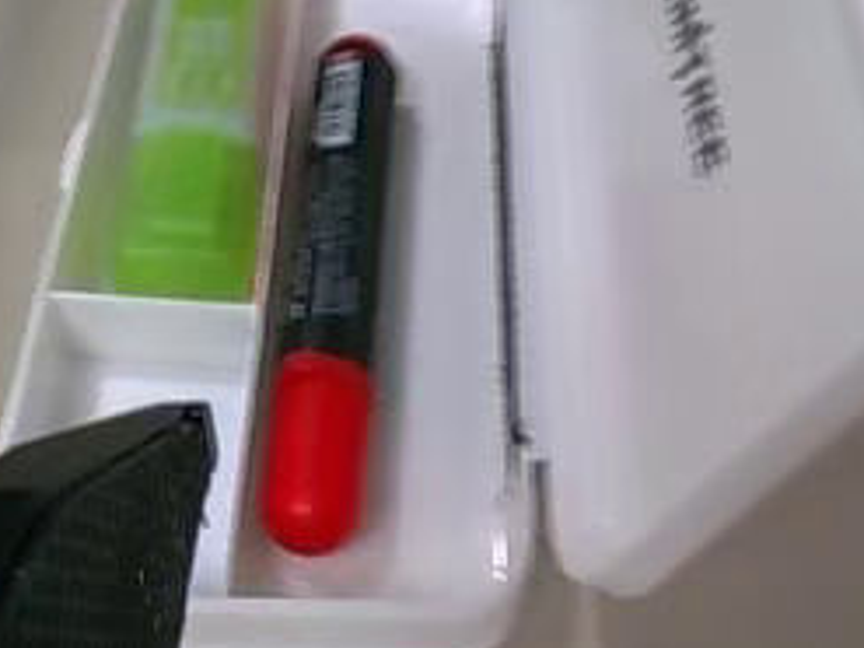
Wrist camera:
- estimated width of the red marker at pixel (323,394): 1.6 centimeters.
- the red marker at pixel (323,394) depth value: 23.7 centimeters.
